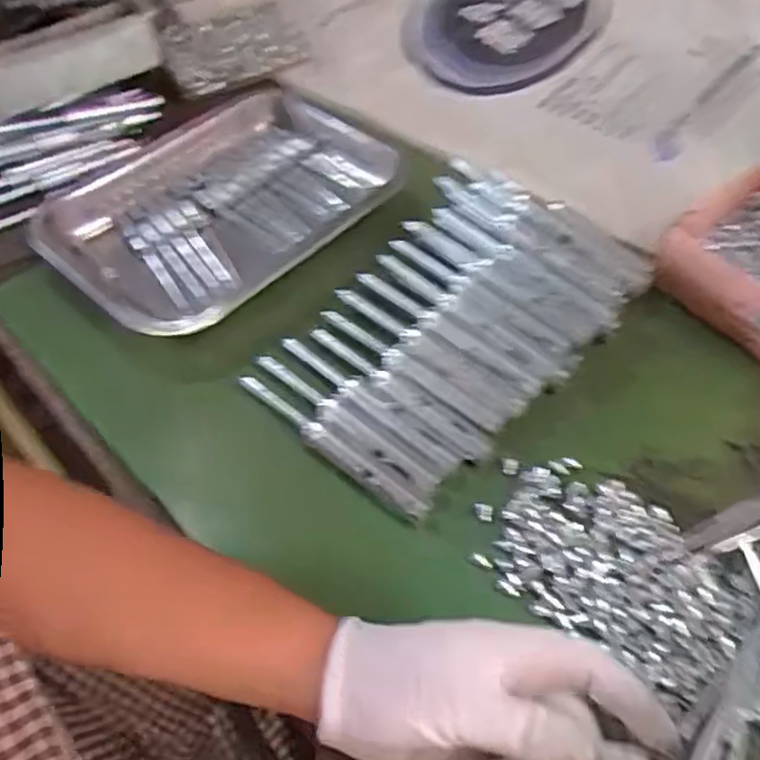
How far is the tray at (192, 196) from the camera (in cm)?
55.0
